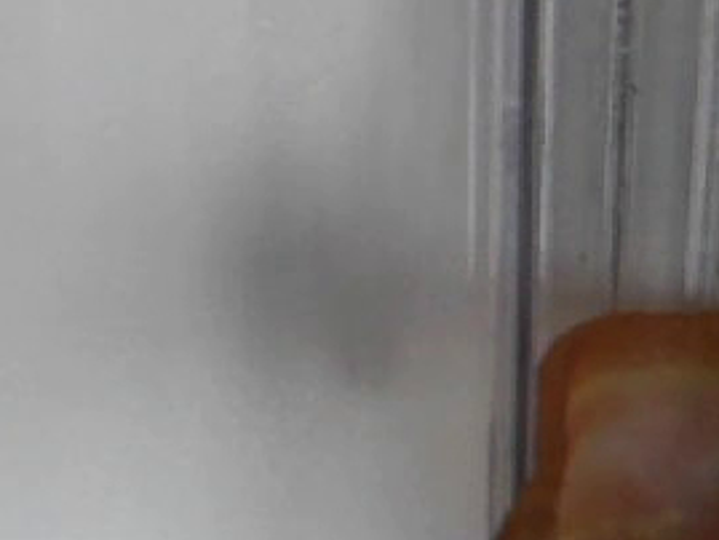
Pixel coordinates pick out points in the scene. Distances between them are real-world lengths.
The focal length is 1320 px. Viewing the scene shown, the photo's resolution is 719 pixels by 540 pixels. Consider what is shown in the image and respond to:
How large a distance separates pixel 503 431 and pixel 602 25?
0.172 ft

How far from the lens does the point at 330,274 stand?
16.3cm

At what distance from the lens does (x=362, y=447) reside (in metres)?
0.17

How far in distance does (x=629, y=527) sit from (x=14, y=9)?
96mm

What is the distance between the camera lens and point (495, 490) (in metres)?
0.17

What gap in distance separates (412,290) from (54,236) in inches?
1.71

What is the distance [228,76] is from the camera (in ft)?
0.52

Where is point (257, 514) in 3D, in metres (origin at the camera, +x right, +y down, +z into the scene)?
(-0.013, 0.032, 0.172)

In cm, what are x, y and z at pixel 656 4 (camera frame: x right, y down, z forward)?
(3.5, -3.1, 15.3)

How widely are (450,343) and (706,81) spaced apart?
4.5 centimetres

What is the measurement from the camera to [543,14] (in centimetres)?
15.4

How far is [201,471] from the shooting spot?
0.17 meters

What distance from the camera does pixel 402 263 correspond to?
16.3cm

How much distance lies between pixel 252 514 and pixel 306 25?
63mm

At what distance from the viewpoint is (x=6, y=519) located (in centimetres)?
17.3

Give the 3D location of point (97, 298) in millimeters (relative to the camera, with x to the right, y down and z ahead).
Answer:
(-32, 4, 165)

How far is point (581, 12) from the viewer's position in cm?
15.4

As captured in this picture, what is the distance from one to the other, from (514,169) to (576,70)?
1.4 cm
